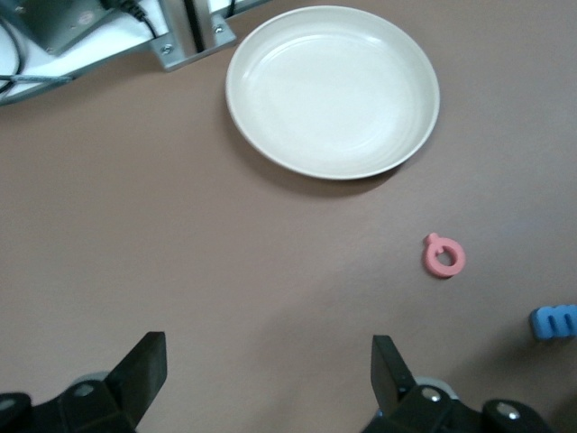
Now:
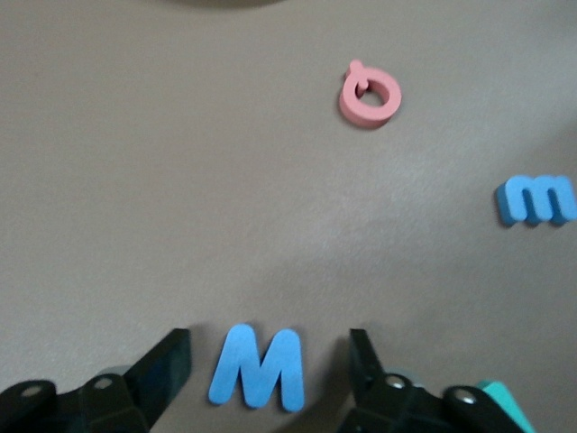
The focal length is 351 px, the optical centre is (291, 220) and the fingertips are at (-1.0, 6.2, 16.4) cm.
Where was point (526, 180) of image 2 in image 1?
[550, 310]
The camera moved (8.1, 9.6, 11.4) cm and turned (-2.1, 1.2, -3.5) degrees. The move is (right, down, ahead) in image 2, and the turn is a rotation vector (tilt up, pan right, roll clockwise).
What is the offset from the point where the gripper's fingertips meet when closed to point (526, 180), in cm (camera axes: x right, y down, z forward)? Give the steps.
In image 1: (550, 310)
Lens distortion: small
Without the rotation = (550, 310) rotated by (2.1, -1.2, 3.5) degrees = (531, 310)
Parallax in y = 310 - 180 = 130 px
Pixels from centre = 310 - 220 = 90 px
Depth = (focal length · move down - pixels from centre · move ahead) / parallax = (351 · 9.6 - 90 · 11.4) / 130 = (3369.6 - 1026) / 130 = 2343.6 / 130 = 18.0 cm
Right of the camera ≈ 12.2 cm
Down from the camera ≈ -2.0 cm
From the fingertips = (right, down, depth) - fingertips = (12.2, -2.0, 18.0) - (-1.0, 6.2, 16.4) = (13.2, -8.2, 1.6) cm
Between the fingers? no
